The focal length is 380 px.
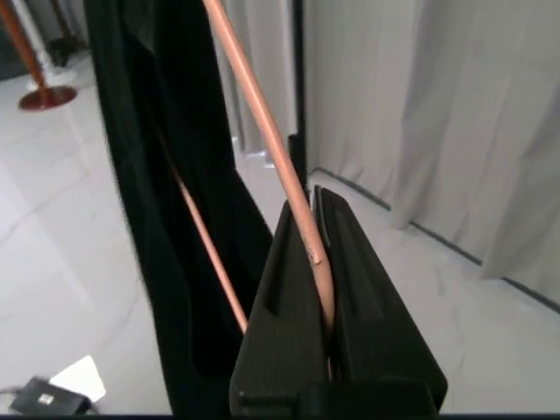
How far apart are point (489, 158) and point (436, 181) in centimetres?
23.6

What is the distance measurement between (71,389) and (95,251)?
573mm

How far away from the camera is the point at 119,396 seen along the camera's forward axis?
44.13 inches

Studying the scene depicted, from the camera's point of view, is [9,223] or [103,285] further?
[9,223]

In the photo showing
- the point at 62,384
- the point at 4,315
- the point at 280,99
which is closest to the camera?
the point at 62,384

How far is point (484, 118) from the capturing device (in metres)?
1.171

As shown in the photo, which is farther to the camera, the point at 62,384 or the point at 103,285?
the point at 103,285

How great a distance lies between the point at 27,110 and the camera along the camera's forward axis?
2.585m

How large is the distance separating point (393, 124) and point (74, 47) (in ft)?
9.738

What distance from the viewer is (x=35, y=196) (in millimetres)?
1859

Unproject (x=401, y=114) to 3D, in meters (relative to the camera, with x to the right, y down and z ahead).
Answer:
(0.425, -0.331, 1.314)

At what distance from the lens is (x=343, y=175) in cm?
182.3

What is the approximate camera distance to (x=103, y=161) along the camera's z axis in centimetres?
202.3

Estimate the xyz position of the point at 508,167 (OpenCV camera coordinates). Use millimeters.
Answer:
(734, -137, 1205)

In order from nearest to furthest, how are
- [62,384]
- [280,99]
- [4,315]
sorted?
[62,384] < [4,315] < [280,99]

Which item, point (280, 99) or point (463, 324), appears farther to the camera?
point (280, 99)

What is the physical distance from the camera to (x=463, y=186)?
4.459 ft

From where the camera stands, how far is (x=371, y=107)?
1.511m

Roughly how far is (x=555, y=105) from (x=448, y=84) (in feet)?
1.000

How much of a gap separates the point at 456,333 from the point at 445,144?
64.6cm

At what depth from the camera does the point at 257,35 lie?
1553 millimetres

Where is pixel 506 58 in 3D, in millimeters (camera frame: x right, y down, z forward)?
(624, -415, 1026)

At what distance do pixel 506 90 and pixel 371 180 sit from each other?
0.708 m
